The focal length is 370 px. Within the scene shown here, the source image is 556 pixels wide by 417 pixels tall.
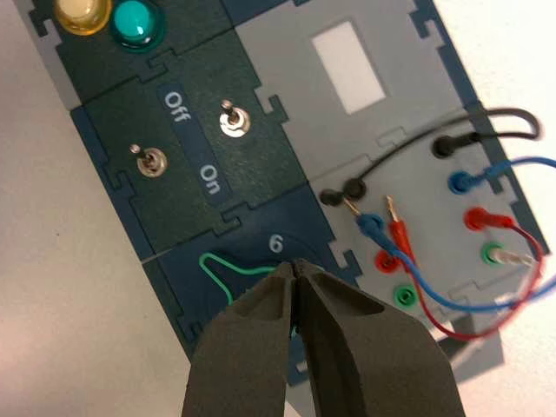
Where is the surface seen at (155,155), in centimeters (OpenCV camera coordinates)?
(-7.1, -3.1, 21.3)

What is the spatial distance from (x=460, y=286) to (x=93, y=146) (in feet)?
0.763

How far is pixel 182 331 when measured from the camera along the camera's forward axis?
0.218 m

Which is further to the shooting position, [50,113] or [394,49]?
[50,113]

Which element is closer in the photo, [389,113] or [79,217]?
[389,113]

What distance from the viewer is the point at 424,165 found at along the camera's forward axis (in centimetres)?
21.5

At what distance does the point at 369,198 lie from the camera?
0.708 ft

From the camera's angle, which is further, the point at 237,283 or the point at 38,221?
the point at 38,221

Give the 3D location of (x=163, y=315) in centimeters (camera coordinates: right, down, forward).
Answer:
(-9.6, 9.0, 30.9)

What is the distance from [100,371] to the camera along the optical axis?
312mm

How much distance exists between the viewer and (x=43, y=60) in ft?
0.708

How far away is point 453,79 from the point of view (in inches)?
8.39

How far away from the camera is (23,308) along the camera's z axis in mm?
310

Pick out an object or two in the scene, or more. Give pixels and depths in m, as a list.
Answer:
- knob (234, 122): 0.214 m

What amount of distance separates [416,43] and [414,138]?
0.055 meters

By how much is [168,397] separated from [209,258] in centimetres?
17.1

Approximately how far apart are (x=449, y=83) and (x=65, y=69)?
22.5 centimetres

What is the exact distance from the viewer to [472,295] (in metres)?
0.218
